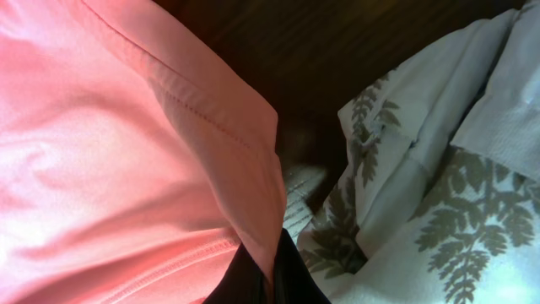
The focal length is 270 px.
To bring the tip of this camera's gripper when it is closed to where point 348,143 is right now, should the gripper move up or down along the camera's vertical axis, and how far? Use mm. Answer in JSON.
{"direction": "up", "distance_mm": 38}

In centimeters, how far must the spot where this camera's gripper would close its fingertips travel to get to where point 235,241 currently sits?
5.4

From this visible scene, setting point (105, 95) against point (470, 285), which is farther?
point (105, 95)

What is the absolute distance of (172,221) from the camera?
151 mm

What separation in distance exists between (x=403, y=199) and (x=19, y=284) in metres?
0.239

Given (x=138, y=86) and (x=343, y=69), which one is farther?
(x=138, y=86)

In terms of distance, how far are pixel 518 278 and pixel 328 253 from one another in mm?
58

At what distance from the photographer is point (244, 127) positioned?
128 mm

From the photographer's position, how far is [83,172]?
0.155 metres

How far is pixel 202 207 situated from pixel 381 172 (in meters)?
0.099

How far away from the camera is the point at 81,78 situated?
0.144 m

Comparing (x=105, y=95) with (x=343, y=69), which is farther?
(x=105, y=95)

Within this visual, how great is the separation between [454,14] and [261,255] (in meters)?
0.114

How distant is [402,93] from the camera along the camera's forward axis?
8.4 centimetres

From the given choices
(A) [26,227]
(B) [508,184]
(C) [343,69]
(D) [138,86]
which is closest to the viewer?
(B) [508,184]

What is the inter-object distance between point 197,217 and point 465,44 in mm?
137

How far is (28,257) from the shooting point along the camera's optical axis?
17.3 cm

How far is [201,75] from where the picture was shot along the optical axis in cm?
12.8

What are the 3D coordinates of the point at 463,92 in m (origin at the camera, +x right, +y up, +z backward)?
(0.057, 0.017, -0.078)

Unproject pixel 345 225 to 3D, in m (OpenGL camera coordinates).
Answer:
(0.031, -0.030, -0.110)

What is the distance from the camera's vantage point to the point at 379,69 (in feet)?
0.373

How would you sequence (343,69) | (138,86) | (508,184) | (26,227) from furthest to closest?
(26,227) → (138,86) → (343,69) → (508,184)

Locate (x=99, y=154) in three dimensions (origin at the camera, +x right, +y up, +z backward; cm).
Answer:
(-9.3, -0.2, -15.1)

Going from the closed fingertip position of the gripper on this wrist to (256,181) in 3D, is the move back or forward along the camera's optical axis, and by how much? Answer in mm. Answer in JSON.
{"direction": "forward", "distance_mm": 29}

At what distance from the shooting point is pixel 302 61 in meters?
0.119

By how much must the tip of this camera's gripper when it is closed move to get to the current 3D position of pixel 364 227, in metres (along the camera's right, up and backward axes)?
(0.029, 0.012, 0.012)

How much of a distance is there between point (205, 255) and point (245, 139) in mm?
70
